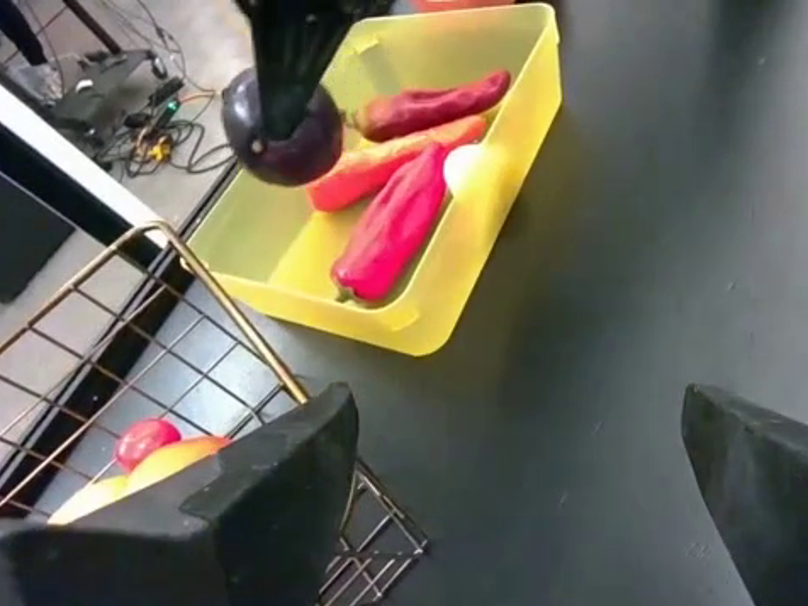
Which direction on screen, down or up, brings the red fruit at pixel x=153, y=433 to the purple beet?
up
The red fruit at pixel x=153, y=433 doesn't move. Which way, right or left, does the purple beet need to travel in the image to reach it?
left
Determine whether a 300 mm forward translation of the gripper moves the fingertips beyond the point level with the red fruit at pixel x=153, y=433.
yes
